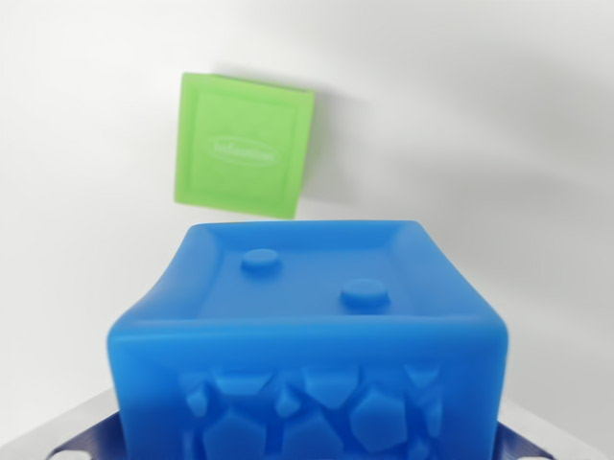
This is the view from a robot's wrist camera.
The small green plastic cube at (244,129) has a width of 5.4 centimetres.
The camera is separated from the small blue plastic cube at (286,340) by 6.9 centimetres.
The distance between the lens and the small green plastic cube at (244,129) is 20.3 centimetres.
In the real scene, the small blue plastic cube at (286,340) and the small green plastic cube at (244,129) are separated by 14.9 centimetres, point to point.
